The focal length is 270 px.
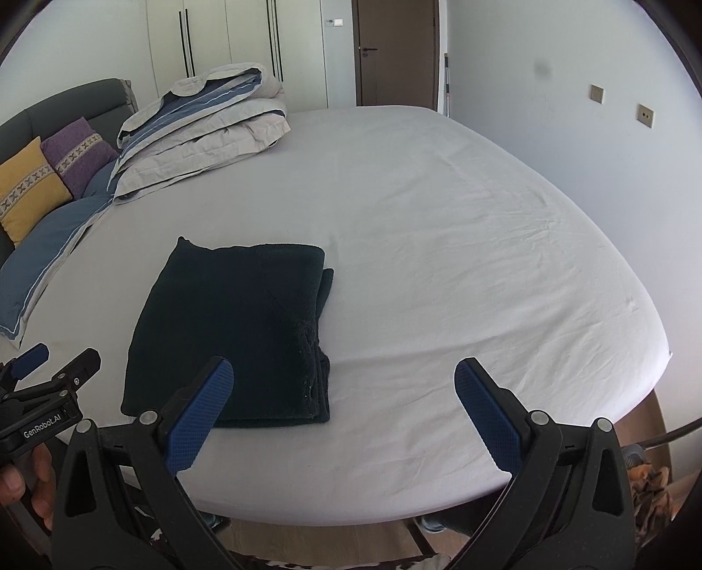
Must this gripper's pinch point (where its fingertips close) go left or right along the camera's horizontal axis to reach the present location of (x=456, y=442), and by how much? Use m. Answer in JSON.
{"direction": "right", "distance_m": 0.102}

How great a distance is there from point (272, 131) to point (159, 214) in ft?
1.369

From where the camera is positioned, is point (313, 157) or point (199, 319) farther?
point (313, 157)

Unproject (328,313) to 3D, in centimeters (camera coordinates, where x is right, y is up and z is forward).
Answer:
(-1.7, -3.6, 32.1)

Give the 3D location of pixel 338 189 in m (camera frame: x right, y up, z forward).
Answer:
(-0.009, 0.199, 0.551)

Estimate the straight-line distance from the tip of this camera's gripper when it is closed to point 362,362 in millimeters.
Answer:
151

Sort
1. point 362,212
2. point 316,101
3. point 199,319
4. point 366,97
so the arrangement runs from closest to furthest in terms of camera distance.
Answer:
point 199,319
point 362,212
point 316,101
point 366,97

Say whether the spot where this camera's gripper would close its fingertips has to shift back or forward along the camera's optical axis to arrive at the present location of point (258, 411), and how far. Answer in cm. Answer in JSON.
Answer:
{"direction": "forward", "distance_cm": 8.4}

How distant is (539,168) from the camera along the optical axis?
4.047 ft

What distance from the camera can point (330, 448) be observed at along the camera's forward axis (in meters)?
0.211

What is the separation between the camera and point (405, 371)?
0.260m

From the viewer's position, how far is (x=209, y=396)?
86 millimetres

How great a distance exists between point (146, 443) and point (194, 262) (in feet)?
1.154

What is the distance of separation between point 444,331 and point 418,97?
2947 millimetres

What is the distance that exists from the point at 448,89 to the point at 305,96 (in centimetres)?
151.2

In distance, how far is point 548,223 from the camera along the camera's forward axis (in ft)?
1.373

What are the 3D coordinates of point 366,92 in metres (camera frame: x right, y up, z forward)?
(0.239, 1.961, 2.272)

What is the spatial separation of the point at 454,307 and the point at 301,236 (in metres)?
0.265

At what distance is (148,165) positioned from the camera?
684 mm

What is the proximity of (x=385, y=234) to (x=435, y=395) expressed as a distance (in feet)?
0.888

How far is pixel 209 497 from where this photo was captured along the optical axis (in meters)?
0.171

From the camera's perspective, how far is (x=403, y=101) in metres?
2.344

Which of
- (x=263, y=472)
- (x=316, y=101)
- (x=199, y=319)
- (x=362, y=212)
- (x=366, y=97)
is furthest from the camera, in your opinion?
(x=366, y=97)

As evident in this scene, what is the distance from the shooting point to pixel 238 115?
701 mm

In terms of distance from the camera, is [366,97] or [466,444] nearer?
[466,444]

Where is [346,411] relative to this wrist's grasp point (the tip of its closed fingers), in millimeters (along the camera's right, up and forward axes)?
(3, -84, 107)

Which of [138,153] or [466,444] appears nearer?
[466,444]
